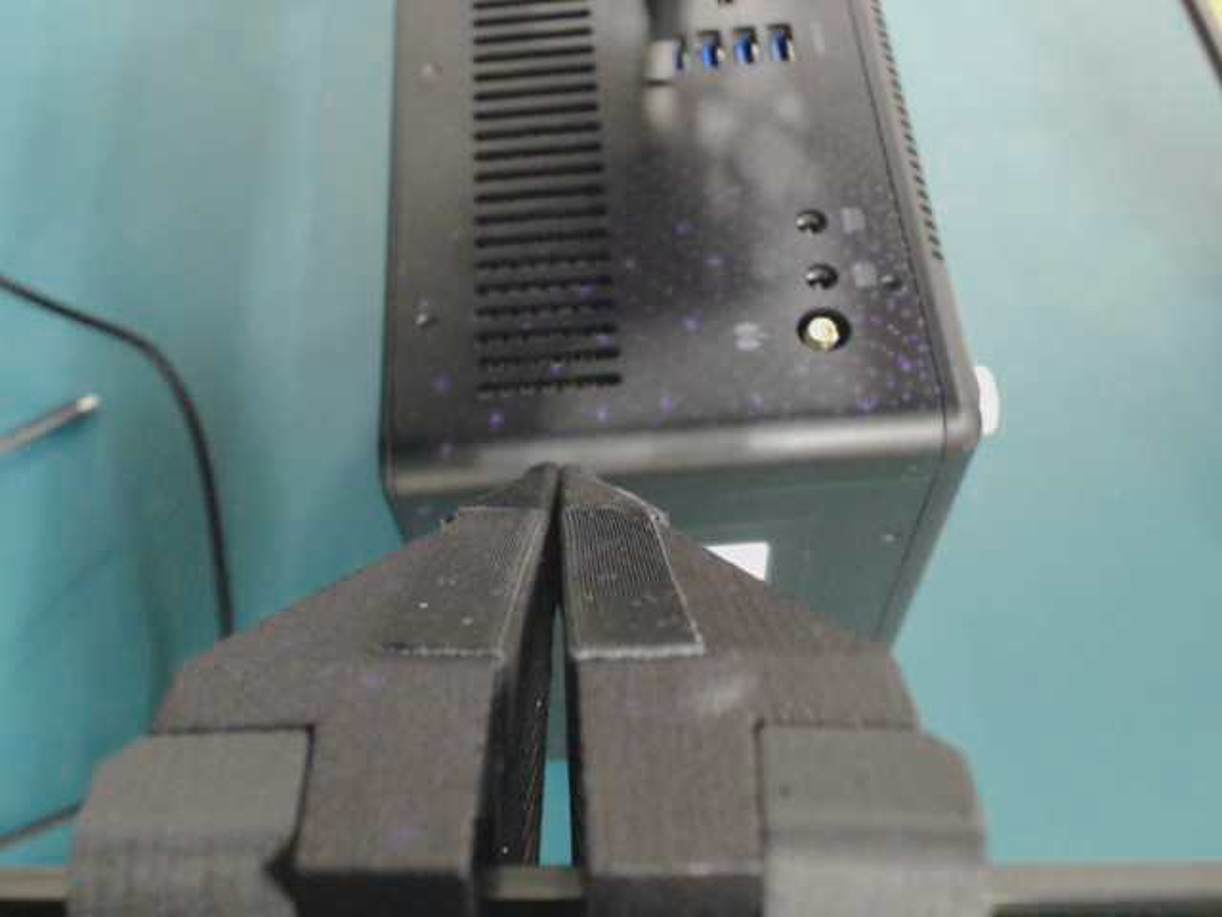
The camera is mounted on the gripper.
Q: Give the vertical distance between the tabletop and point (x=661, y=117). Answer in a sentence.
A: It's 19.4 centimeters up.
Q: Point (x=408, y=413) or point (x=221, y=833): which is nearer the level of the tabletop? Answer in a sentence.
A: Point (x=408, y=413) is lower.
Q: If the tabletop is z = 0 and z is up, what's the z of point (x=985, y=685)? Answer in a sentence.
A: Its height is 0.0 centimeters.
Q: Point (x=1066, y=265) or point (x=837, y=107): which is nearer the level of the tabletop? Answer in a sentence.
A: Point (x=1066, y=265) is lower.
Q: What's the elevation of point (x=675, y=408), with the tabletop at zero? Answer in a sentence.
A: Its height is 19.3 centimeters.
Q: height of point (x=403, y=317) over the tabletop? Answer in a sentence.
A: It's 19.5 centimeters up.
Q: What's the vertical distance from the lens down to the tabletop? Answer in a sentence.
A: The camera is at 39.8 centimeters.
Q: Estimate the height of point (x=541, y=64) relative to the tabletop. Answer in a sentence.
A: Its height is 19.4 centimeters.
